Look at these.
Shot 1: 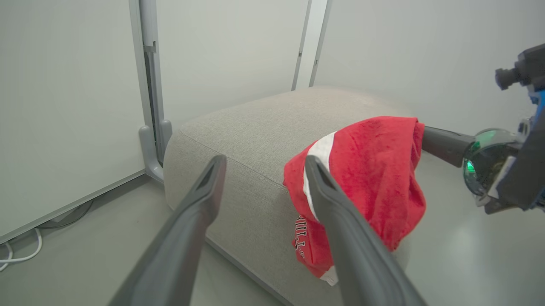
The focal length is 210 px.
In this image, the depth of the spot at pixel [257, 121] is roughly 51.2 centimetres.
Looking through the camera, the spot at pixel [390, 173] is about 17.5 centimetres away.
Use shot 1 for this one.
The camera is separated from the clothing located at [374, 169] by 19.2 centimetres.
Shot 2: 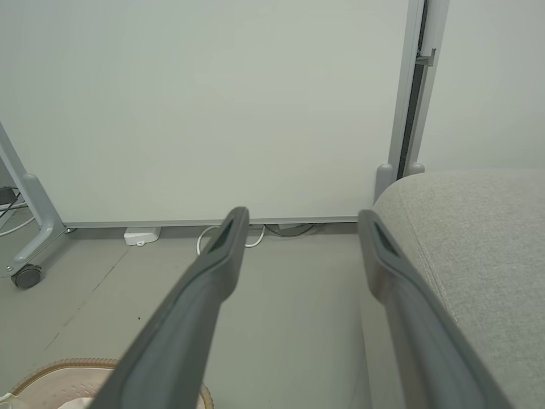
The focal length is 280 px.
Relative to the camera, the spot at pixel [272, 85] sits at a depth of 60.3 centimetres.
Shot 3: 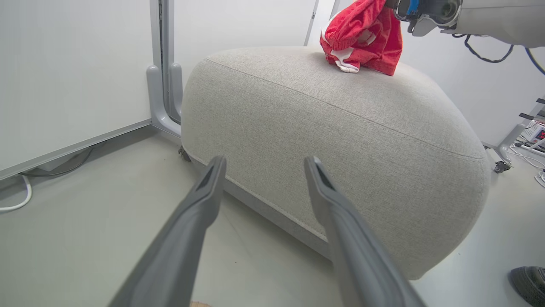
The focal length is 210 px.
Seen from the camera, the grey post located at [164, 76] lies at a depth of 63.3 centimetres.
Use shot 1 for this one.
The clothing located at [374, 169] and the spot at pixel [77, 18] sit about 67.3 centimetres from each other.
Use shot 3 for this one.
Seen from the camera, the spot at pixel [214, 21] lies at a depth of 69.7 centimetres.
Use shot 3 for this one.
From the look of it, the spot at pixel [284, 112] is 32.3 centimetres from the camera.
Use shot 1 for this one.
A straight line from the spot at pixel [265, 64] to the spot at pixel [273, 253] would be 101.2 centimetres long.
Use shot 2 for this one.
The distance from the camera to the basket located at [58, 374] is 40.8 centimetres.
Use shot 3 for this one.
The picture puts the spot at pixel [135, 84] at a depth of 55.8 centimetres.
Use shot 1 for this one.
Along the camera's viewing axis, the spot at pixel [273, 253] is 36.9 centimetres out.
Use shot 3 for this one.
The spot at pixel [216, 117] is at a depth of 39.2 centimetres.
